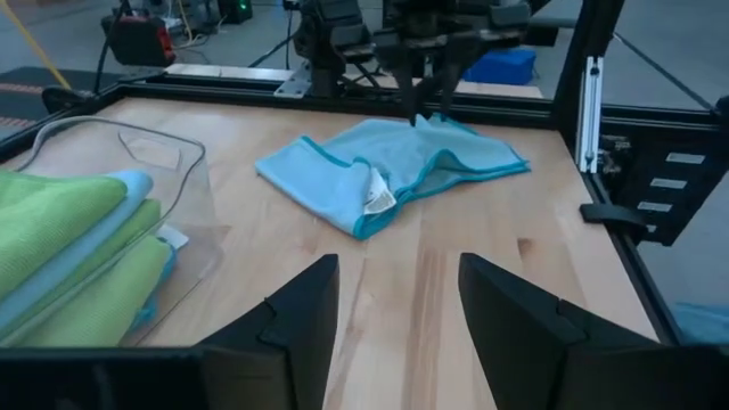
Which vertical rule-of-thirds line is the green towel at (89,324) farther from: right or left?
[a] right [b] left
a
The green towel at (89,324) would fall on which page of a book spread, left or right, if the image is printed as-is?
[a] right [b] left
b
